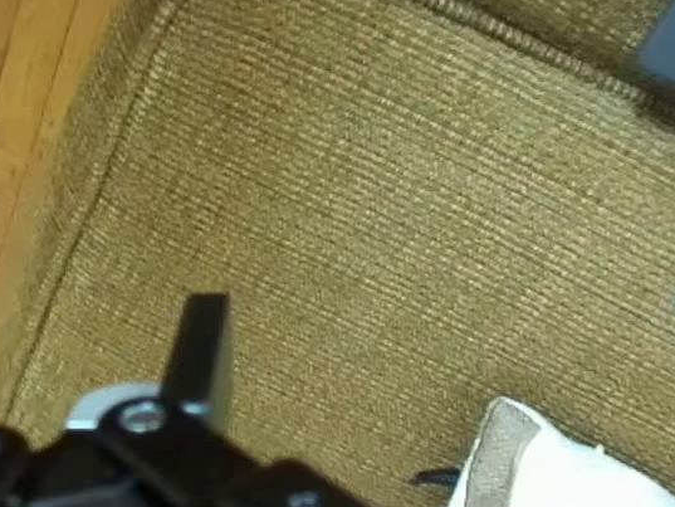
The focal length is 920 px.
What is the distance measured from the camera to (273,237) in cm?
36.9

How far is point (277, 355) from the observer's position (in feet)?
1.309

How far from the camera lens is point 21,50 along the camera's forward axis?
884 millimetres

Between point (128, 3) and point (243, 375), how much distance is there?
0.165 m

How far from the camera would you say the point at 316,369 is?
0.400m

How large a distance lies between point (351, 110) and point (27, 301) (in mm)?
184

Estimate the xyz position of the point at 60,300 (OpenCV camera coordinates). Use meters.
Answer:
(-0.123, 0.021, 0.407)

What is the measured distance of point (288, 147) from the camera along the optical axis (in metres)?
0.349

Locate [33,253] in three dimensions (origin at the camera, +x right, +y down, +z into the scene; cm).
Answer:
(-13.9, 0.0, 41.6)

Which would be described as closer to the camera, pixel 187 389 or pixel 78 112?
pixel 187 389

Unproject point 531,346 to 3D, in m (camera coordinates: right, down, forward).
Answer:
(0.077, 0.037, 0.376)

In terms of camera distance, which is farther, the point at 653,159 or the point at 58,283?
the point at 58,283

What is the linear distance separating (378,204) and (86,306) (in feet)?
0.469

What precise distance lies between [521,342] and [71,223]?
7.62 inches

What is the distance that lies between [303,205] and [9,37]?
0.631 m

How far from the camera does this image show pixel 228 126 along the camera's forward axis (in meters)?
0.348

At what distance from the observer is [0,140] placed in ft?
3.104

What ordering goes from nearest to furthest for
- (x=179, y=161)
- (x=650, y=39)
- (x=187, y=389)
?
(x=187, y=389), (x=650, y=39), (x=179, y=161)

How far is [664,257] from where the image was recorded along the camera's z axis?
0.353 m

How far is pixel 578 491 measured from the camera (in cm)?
36.6

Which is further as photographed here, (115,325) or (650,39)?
(115,325)

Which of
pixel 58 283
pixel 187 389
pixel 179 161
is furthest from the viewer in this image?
pixel 58 283

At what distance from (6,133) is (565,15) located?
747 millimetres
